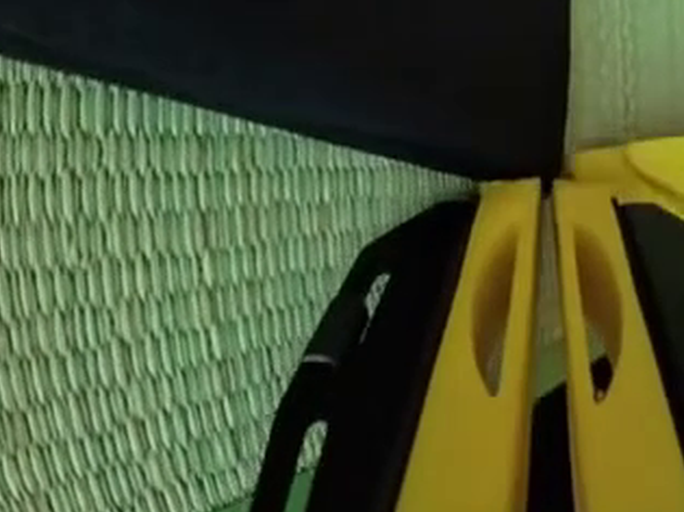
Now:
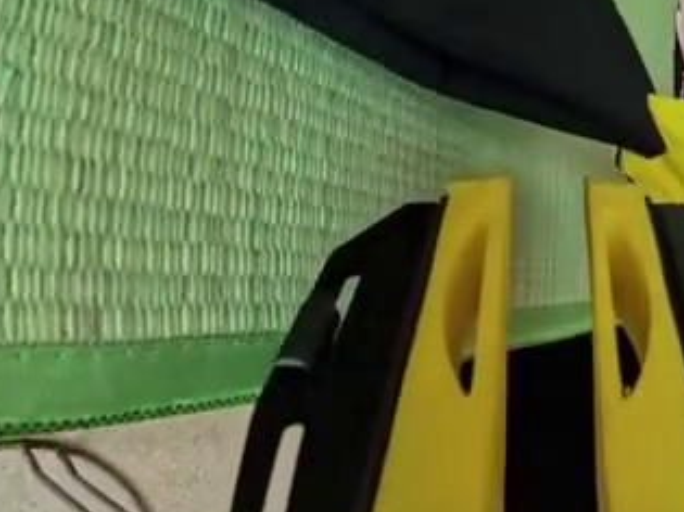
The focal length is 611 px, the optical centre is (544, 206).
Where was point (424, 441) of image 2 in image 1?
moved
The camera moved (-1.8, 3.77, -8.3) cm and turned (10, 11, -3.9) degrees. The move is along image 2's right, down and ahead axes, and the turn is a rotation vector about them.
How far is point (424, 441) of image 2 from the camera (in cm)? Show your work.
Same point in image 1: it moved, so can't triangulate
Depth by eye ~ 7.4 cm
